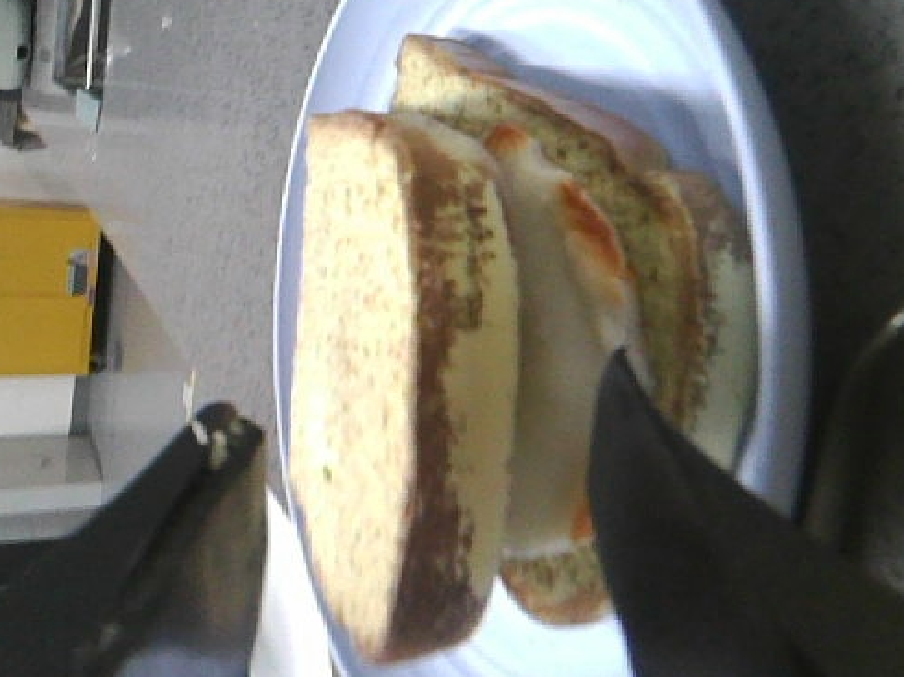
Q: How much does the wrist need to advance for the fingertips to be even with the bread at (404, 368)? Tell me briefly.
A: 1.2 inches.
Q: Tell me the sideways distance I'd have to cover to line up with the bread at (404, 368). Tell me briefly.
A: 0.1 inches left, more or less.
